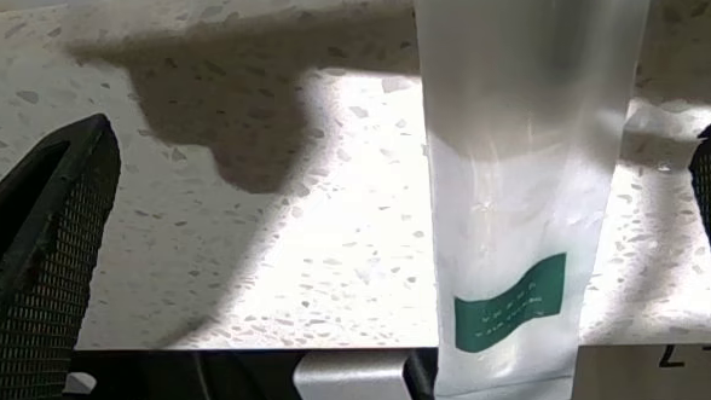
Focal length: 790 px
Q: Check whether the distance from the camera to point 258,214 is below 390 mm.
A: Yes.
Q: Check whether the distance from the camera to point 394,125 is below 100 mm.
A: No.
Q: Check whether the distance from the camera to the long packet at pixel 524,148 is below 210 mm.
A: Yes.
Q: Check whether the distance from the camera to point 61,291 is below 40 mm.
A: No.
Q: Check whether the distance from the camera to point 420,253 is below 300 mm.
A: Yes.
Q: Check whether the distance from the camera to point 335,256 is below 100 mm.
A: No.
